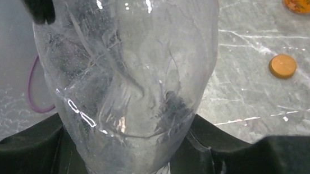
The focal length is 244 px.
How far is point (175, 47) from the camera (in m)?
0.078
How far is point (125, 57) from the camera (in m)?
0.075
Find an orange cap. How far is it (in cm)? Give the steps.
Position in the image: (282, 66)
Opposite edges: (273, 75), (292, 57)
Size in the image = sqrt((292 - 273)^2 + (75 - 57)^2) = 26 px
Actual size ≈ 4.4 cm
Distance = focal length * actual size / size in the image = 244 * 4.4 / 26 = 41.3 cm
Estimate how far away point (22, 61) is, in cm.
52.8
